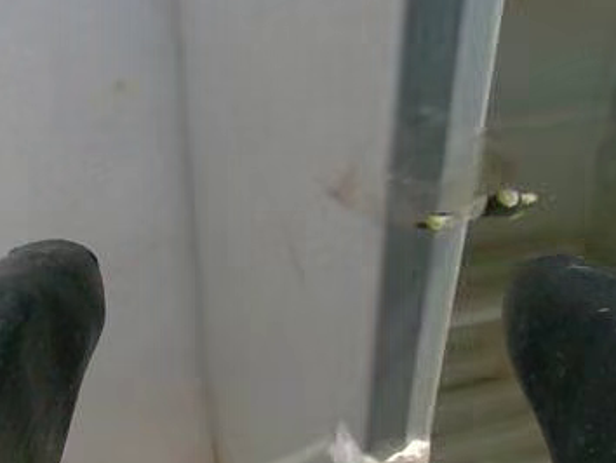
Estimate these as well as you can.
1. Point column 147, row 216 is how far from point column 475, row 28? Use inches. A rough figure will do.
22 in.
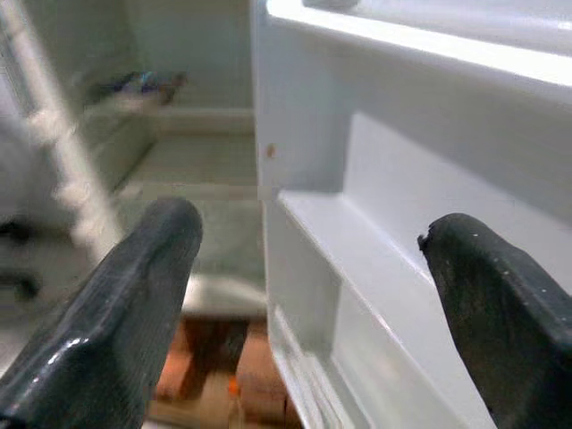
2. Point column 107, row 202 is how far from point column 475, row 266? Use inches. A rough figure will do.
27 in.
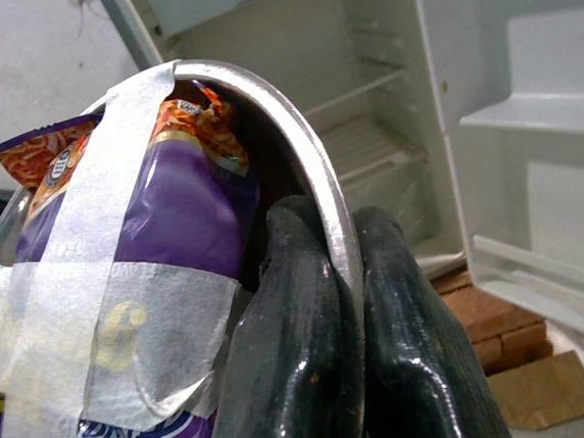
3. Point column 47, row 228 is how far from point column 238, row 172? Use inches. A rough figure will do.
2 in.
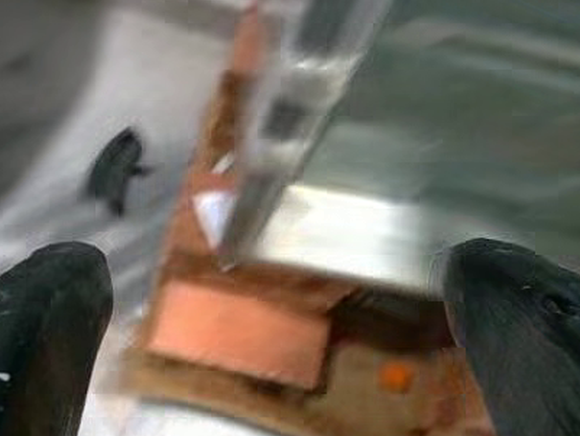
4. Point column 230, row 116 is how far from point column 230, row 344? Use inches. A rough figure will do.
11 in.
